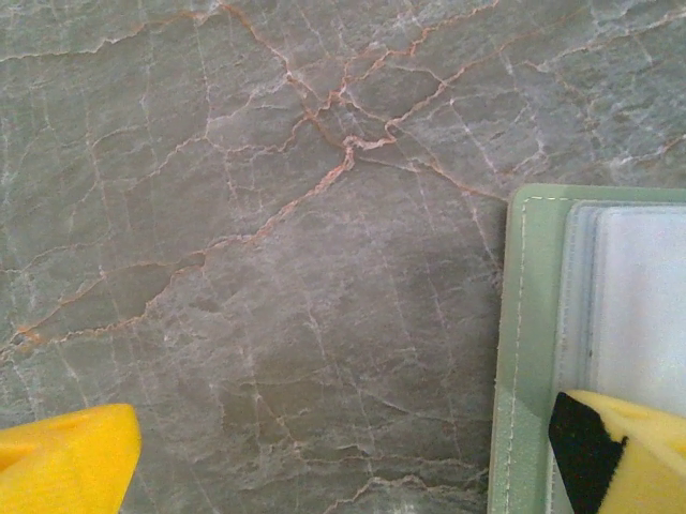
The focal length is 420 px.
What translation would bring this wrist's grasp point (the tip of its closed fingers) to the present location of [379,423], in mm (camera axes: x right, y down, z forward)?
(10, 9, 17)

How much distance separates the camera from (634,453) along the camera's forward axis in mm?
68

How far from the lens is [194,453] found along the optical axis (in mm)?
123

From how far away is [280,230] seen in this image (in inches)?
4.79

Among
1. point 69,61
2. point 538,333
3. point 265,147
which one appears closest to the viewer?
point 538,333

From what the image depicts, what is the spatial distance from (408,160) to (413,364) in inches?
2.15

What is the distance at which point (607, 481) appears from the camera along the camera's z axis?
7.5 cm

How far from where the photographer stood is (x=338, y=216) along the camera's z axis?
0.118 m

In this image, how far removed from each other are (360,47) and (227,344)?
9.4cm

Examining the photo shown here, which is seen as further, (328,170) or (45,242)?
(45,242)

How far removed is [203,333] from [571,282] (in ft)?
0.328

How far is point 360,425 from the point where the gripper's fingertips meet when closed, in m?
0.022

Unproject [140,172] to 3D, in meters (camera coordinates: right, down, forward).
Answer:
(-0.063, -0.027, 0.134)

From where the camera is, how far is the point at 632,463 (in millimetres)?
68

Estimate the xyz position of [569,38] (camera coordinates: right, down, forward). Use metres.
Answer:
(0.059, -0.056, 0.107)

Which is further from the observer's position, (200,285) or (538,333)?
(200,285)

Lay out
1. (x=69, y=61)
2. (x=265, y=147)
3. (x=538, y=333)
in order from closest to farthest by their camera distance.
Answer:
(x=538, y=333) → (x=265, y=147) → (x=69, y=61)

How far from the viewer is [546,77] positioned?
0.352 ft

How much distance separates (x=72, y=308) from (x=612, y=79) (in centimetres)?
17.0

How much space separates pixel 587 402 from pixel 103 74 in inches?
6.60

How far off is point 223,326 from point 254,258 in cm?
2.2

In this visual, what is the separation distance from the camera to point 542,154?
0.348ft

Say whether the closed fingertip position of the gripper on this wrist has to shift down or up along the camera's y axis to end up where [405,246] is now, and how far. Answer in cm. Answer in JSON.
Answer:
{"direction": "up", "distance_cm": 3.8}

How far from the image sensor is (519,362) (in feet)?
0.341

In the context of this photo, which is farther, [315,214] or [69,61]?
[69,61]

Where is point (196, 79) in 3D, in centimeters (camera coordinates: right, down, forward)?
(-4.4, -5.6, 13.2)

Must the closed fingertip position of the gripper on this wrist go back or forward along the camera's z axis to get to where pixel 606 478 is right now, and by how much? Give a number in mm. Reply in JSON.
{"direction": "back", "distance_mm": 18}
